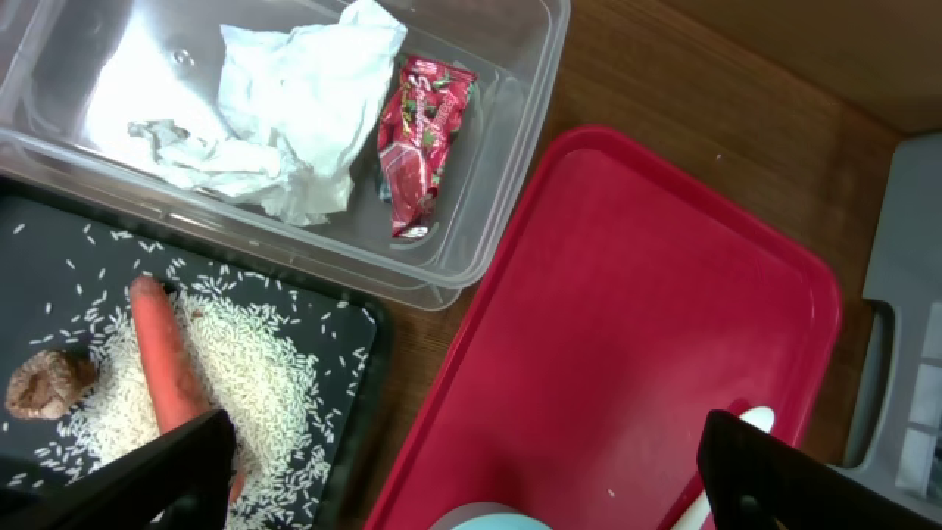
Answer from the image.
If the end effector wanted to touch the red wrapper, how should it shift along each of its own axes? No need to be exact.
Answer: 33mm left, 23mm up, 267mm forward
